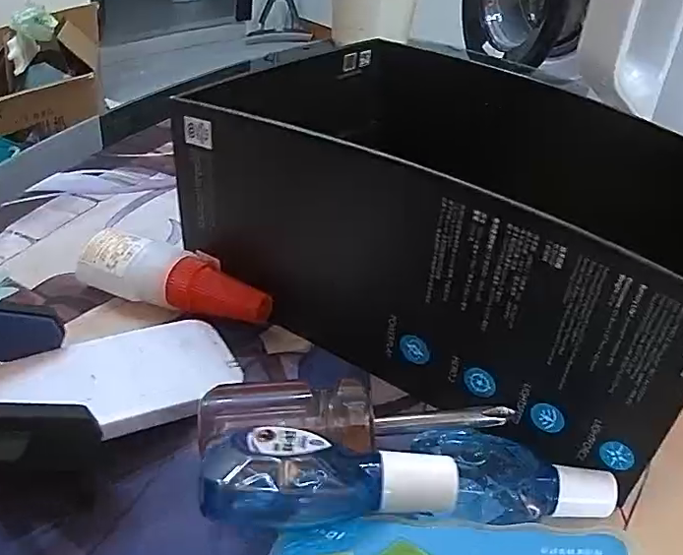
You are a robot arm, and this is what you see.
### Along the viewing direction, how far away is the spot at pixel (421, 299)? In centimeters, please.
Estimated at 16.2 cm.

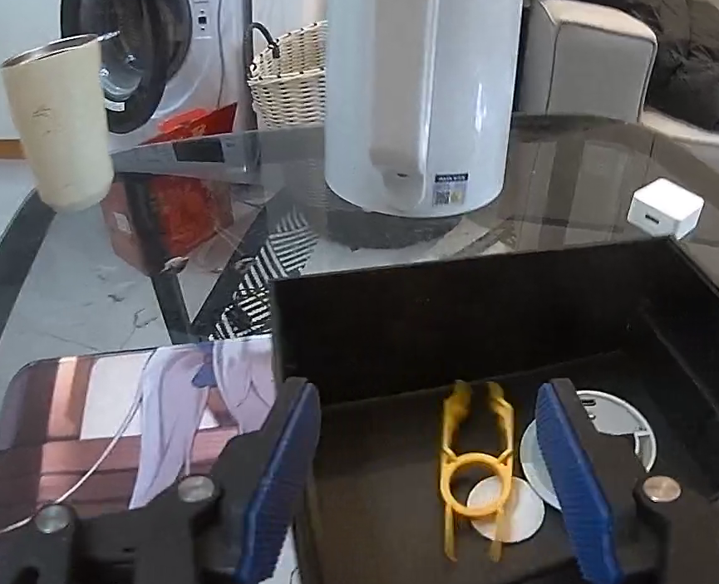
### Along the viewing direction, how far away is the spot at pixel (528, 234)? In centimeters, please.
Estimated at 33.5 cm.

